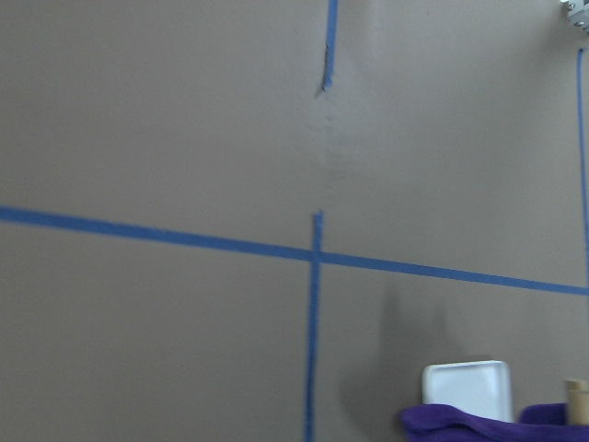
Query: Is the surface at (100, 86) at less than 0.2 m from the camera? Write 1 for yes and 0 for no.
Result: 0
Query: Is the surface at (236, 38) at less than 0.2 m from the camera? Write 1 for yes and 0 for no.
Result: 0
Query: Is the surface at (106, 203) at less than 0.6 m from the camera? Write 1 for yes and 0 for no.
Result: 1
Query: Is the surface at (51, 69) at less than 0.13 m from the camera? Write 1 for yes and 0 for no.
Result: 0
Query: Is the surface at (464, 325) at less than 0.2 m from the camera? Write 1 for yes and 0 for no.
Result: 0
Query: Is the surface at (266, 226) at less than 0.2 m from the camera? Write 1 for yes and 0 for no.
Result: 0
